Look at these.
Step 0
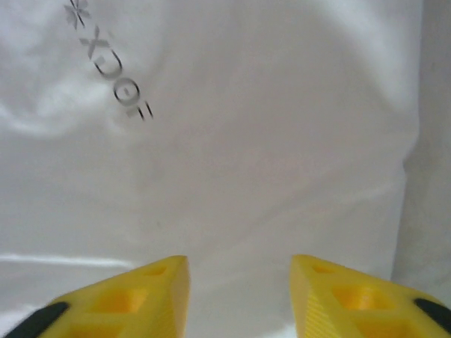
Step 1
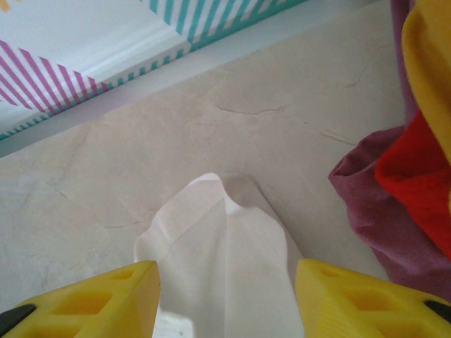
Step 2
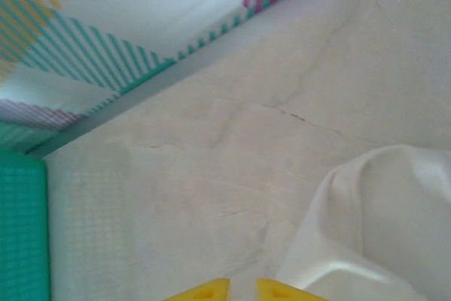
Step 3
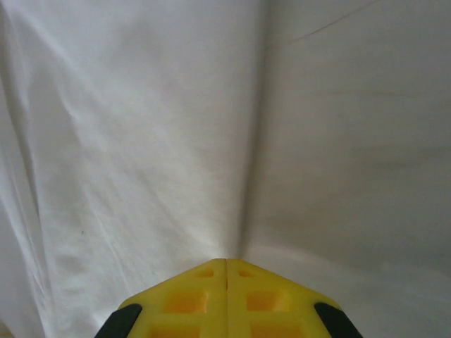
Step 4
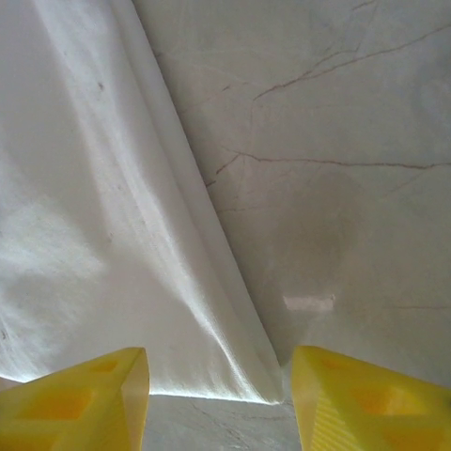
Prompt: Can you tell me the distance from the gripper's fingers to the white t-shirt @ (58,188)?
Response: 9.6 cm.

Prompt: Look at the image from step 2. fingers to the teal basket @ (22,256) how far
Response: 38.6 cm.

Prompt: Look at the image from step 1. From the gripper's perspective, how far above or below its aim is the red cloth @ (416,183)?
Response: Up 2.8 cm.

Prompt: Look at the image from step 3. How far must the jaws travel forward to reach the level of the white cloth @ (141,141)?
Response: 4.5 cm.

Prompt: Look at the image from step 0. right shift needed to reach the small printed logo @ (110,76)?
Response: No.

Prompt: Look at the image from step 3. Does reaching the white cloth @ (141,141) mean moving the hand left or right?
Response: Left.

